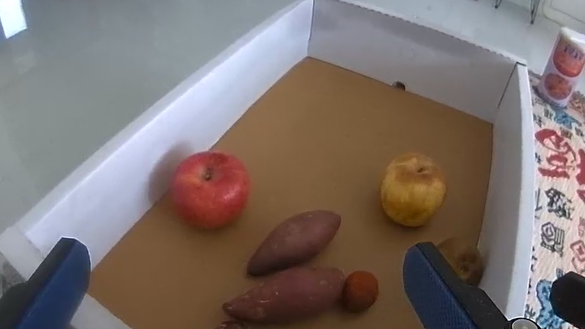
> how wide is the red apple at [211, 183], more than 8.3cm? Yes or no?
no
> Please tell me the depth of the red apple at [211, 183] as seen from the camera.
roughly 31.5cm
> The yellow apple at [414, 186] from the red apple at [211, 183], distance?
roughly 17.1cm
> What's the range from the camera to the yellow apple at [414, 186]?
roughly 31.2cm
